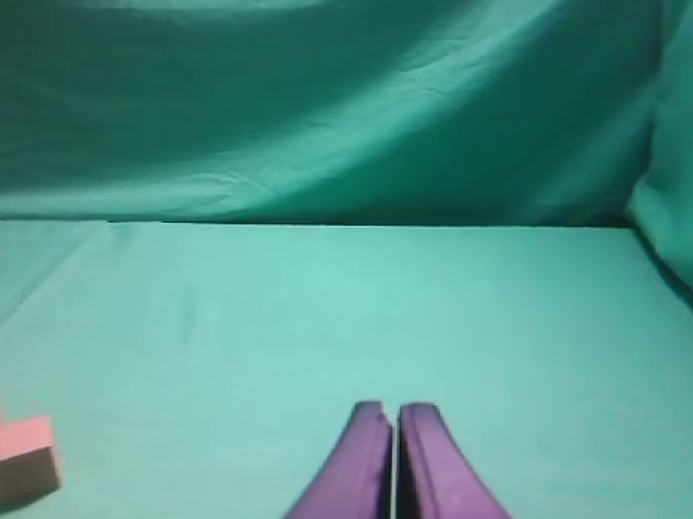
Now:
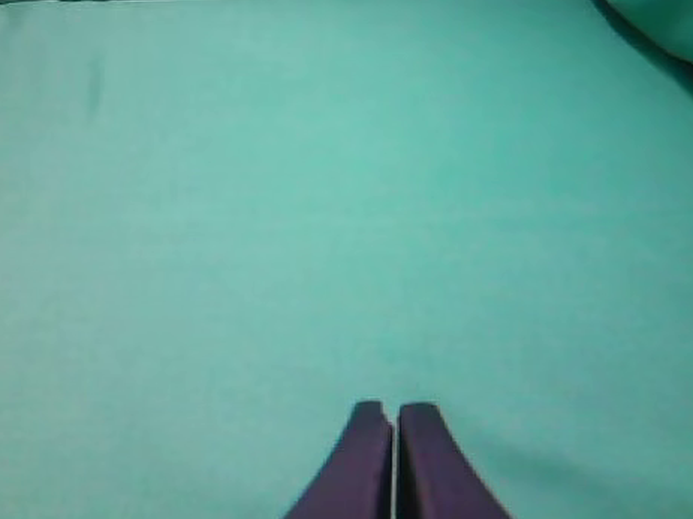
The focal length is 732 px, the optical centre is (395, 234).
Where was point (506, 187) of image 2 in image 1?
[562, 455]
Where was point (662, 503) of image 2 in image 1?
out of view
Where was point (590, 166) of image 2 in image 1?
[643, 438]
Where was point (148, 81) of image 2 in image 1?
[237, 313]
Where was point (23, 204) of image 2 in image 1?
[119, 439]
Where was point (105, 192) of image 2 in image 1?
[192, 431]
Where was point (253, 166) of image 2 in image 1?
[326, 412]
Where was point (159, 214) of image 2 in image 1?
[238, 459]
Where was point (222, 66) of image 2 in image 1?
[302, 301]
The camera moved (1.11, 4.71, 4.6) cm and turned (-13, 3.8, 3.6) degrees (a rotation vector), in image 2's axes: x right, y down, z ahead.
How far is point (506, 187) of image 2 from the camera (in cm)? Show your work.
Same point in image 1: (562, 455)
Lens distortion: small
Corrected for the turn = (562, 455) rotated by (13, -3.8, -3.6) degrees = (514, 272)
Disparity in y = 272 - 187 = 85 px
Pixels from centre = 272 - 234 = 38 px
Depth = (focal length × move down - pixels from centre × move ahead) / disparity = (732 × 4.71 - 38 × 4.6) / 85 = (3447.72 - 174.8) / 85 = 3272.92 / 85 = 38.5 cm
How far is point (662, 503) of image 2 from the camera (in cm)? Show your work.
Same point in image 1: out of view, so can't triangulate
Depth by eye ≈ 23.8 cm
